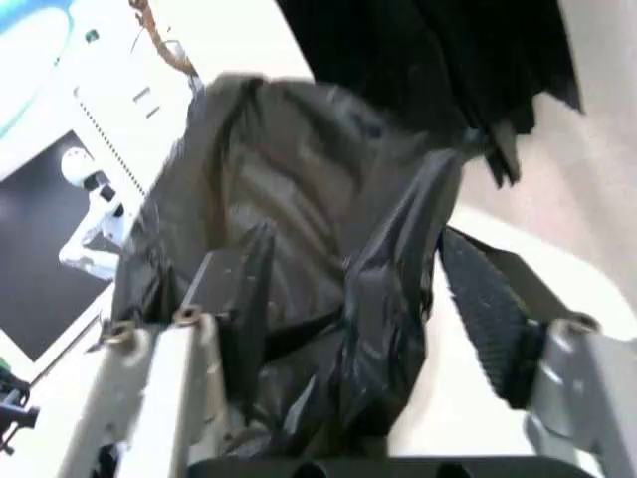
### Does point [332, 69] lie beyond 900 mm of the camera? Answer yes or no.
No

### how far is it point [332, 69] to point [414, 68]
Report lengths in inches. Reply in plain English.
In the real scene, point [332, 69] and point [414, 68] are separated by 4.3 in, point to point.

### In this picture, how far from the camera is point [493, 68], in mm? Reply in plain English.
The distance between the lens and point [493, 68] is 296 mm.

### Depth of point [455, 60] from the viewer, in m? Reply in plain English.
The camera sees point [455, 60] at a depth of 0.307 m.

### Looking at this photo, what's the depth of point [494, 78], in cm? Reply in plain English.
The distance from the camera to point [494, 78] is 30.0 cm.

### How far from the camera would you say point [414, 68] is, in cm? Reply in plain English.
Measured from the camera, point [414, 68] is 34.8 cm away.

